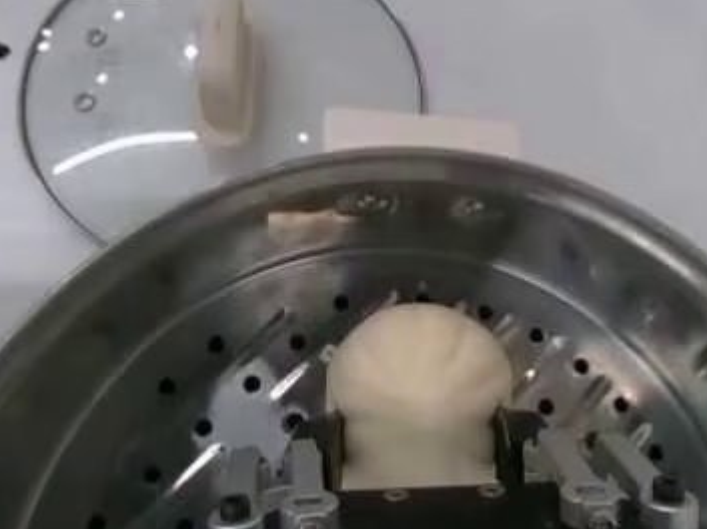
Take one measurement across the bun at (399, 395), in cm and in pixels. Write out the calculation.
Physical span ≈ 6.7 cm
Edges: (327, 399), (511, 390)
Span in the image = √((511 − 327)² + (399 − 390)²) = 184 px
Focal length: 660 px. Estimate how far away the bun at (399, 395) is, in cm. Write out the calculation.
Depth = focal length × physical span / span in the image = 660 × 6.7 / 184 = 24.0 cm
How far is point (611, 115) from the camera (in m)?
0.50
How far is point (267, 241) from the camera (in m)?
0.23
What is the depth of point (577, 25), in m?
0.52
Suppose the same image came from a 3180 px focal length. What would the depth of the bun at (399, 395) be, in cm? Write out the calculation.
Depth = focal length × physical span / span in the image = 3180 × 6.7 / 184 = 115.8 cm
